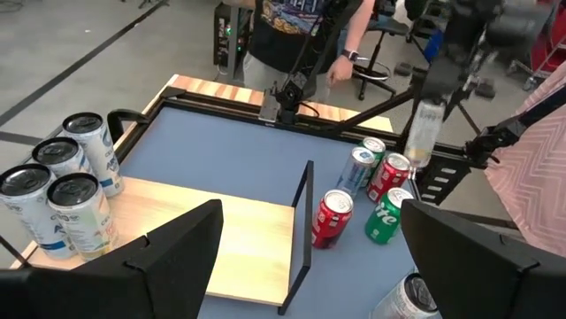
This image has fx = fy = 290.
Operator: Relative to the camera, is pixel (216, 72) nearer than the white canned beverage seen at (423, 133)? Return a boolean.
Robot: false
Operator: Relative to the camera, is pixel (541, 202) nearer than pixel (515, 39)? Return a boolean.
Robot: false
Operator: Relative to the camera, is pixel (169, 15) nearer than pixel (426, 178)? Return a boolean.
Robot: false
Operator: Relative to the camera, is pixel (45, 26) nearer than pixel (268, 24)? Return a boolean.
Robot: false
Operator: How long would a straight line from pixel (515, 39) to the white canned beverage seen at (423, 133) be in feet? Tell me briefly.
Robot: Just about 0.7 feet.
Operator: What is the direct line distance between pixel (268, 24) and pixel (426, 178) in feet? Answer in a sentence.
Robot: That's roughly 2.5 feet.
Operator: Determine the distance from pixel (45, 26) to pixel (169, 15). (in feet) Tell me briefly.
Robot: About 4.1 feet.
